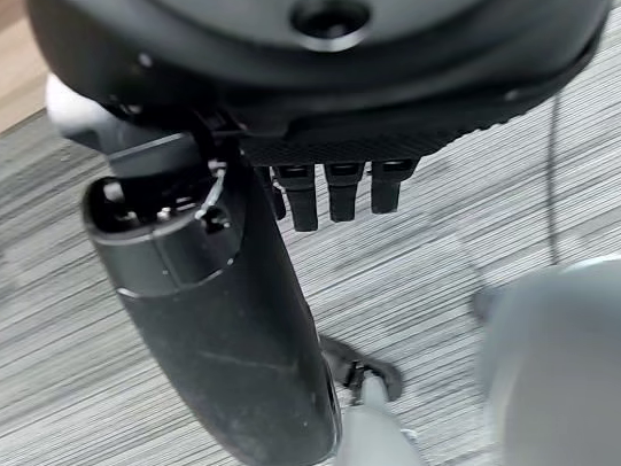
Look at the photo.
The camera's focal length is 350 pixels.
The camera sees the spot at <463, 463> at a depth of 55 centimeters.
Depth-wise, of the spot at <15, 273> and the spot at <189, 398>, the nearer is the spot at <189, 398>.
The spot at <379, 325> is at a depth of 58 centimeters.
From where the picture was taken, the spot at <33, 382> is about 65 centimeters away.
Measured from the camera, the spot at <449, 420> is 55 centimeters away.
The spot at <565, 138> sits 57 centimeters from the camera.
